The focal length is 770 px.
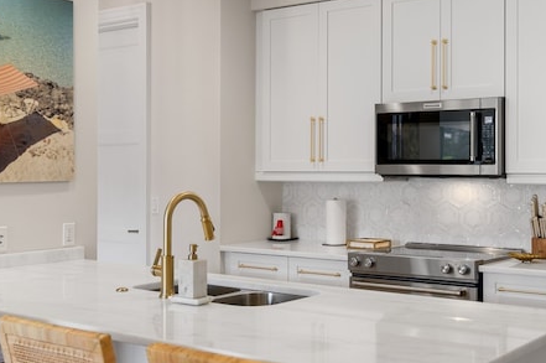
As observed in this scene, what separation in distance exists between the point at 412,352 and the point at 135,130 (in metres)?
3.64

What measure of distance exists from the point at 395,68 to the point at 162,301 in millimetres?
2270

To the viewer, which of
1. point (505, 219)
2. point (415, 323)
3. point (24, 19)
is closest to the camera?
point (415, 323)

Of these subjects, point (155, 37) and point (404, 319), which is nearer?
point (404, 319)

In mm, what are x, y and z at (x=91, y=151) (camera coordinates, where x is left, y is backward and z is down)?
(902, -3867, -148)

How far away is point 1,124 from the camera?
3456 mm

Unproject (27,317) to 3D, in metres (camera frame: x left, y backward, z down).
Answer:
(0.74, -2.38, 0.41)

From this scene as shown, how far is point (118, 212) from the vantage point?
210 inches

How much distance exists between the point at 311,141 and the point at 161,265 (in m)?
2.16

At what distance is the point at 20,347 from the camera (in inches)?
77.7

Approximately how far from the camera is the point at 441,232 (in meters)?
4.49

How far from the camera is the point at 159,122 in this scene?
5.06 m

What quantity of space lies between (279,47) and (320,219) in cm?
113

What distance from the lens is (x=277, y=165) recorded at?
15.9 ft

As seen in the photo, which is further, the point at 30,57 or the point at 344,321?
the point at 30,57

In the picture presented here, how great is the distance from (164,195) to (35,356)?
123 inches

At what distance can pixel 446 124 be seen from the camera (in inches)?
160

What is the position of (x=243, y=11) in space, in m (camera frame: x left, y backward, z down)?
(0.19, -4.85, -1.06)

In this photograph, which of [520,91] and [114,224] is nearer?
[520,91]

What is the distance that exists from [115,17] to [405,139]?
2267 millimetres

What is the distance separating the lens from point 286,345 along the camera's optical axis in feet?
6.43

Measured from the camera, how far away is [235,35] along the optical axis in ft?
15.7

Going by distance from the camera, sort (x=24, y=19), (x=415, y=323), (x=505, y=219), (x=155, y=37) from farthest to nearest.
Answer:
(x=155, y=37) > (x=505, y=219) > (x=24, y=19) > (x=415, y=323)
